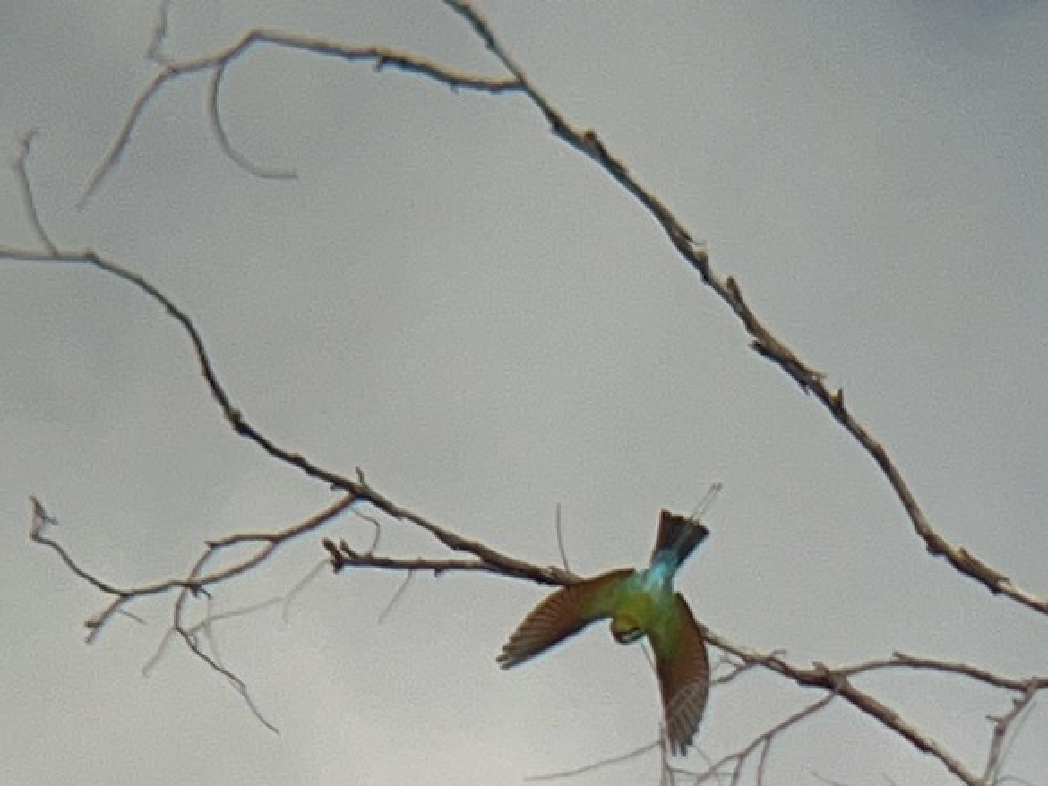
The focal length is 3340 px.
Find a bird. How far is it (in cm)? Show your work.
Pixel: (635, 620)
Edges: (561, 584), (710, 666)
Size in pixels = √((710 - 561)² + (666 - 584)²) = 170 px
Real size ≈ 14.5 cm
Distance from the camera = focal length × real size / size in pixels = 3340 × 14.5 / 170 = 284.9 cm
